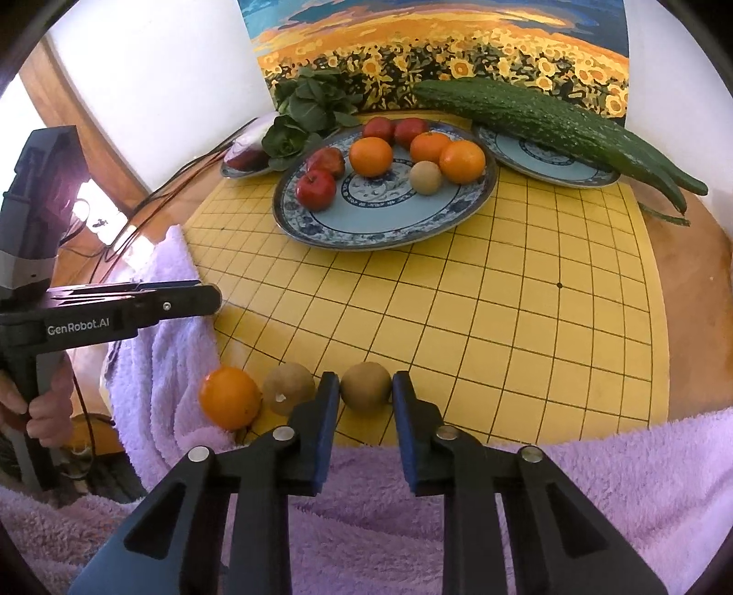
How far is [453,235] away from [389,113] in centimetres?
23.9

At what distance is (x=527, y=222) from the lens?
16.2 centimetres

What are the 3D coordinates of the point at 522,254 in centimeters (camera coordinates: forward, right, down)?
(15.1, 9.4, -3.2)

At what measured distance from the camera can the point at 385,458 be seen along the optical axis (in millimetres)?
110

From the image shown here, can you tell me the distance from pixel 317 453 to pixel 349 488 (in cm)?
4.6

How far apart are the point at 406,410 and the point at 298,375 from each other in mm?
58

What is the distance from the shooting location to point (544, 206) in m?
0.165

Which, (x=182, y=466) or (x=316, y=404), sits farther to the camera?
(x=316, y=404)

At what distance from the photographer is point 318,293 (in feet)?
0.570

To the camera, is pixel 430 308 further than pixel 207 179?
No

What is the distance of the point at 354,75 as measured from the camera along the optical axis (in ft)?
0.890

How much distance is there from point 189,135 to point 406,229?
0.492 meters

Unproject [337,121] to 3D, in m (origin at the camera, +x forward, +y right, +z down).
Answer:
(0.244, -0.031, -0.190)

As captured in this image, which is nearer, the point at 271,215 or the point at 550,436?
the point at 550,436

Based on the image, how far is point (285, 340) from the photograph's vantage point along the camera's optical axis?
0.163 metres

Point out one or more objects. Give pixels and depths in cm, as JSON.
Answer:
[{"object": "cucumber", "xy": [550, 119], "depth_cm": 15.0}, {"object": "fruit plate", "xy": [367, 229], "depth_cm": 18.2}]

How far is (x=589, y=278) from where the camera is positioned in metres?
0.131

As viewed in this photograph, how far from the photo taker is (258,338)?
0.169 m
